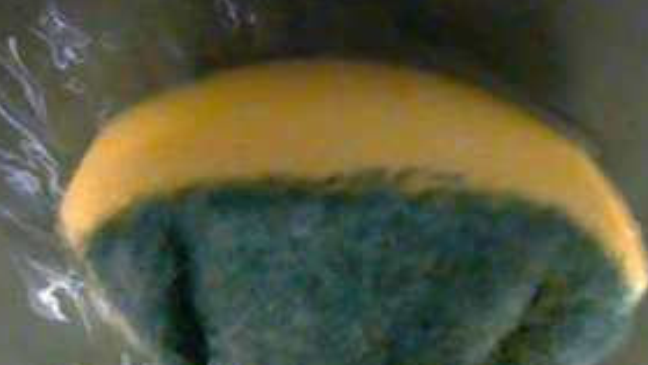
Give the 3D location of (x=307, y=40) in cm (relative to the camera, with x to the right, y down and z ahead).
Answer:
(-0.2, -1.6, 8.5)

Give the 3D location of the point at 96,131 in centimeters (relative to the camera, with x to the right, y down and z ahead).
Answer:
(-2.7, -0.6, 9.0)

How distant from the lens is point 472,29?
3.32 inches

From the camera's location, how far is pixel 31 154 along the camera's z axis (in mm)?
91

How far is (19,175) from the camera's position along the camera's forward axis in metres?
0.092

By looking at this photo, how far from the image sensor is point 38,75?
0.088 metres

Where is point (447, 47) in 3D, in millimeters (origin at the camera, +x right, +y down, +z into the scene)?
(14, -15, 85)

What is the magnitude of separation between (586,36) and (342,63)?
0.028 metres

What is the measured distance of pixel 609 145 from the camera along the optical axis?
3.54 inches

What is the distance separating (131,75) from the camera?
8.7cm

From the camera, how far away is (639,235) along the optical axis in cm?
9.3

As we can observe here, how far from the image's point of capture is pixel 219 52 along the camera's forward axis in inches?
3.37

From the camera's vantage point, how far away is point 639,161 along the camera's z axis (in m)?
0.091

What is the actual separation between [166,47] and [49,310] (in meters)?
0.039
